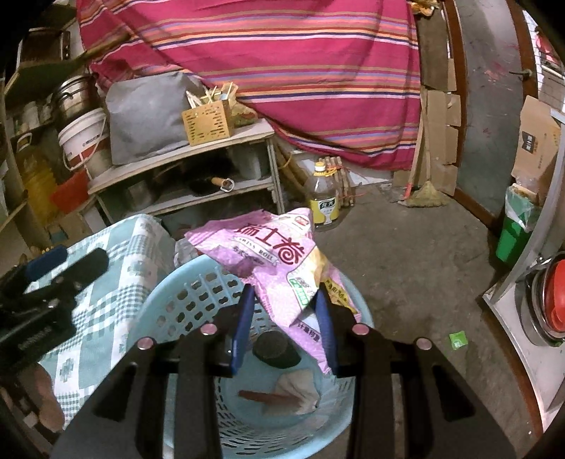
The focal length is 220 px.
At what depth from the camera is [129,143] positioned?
0.680 m

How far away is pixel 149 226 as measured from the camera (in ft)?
1.392

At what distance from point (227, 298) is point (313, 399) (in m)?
0.221

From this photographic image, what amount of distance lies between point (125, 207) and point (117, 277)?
0.696 metres

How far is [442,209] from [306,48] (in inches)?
46.08

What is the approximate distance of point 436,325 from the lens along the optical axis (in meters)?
0.581

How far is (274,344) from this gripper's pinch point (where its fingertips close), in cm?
24.7

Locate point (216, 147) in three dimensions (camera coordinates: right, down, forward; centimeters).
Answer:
(-21.0, -26.6, 62.3)

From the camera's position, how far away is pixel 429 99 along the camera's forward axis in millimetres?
958

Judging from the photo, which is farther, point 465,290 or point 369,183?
point 369,183

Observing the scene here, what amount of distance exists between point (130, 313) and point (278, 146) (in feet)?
2.975

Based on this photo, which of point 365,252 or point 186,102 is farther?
point 365,252

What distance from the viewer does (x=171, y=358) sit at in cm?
6.1

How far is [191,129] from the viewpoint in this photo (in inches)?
24.42

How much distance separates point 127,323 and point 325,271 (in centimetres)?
25.5

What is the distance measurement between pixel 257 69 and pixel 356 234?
909 millimetres

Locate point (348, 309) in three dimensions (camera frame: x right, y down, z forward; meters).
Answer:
(0.029, 0.034, 0.089)

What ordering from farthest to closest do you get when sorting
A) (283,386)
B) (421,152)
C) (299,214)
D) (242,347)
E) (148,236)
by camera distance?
1. (421,152)
2. (148,236)
3. (283,386)
4. (299,214)
5. (242,347)

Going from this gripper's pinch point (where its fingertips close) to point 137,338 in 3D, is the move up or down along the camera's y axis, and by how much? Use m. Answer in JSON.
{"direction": "down", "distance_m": 0.077}

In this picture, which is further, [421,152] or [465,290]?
[421,152]

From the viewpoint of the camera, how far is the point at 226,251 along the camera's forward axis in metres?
0.104

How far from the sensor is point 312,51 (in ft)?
2.437

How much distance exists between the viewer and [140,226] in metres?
0.402

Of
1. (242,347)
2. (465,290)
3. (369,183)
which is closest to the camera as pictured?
(242,347)

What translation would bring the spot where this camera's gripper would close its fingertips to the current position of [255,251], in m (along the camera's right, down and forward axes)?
(-0.015, -0.027, -0.024)

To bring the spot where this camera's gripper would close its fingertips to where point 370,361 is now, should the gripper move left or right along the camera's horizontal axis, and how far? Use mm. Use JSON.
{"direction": "right", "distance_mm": 27}

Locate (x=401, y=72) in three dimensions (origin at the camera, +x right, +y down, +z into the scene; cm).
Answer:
(65.9, -89.0, 83.1)
